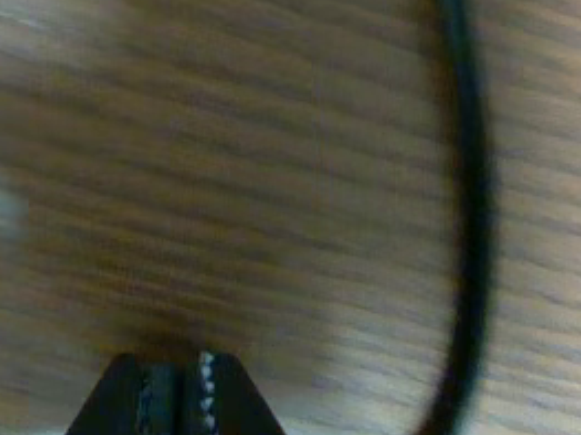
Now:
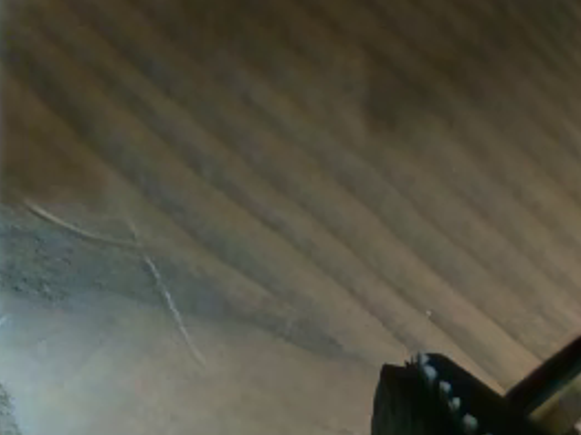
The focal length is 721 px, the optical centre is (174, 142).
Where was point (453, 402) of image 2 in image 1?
on the gripper
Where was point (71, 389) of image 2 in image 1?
out of view
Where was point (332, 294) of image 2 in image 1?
out of view
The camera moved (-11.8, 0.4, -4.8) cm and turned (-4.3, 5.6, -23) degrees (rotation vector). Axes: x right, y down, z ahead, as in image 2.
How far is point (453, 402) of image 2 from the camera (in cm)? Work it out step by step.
In image 1: it moves with the camera, so can't triangulate
Depth by eye ≈ 8.0 cm
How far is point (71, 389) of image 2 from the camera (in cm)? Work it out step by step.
In image 1: out of view, so can't triangulate
Depth by eye ≈ 14.3 cm
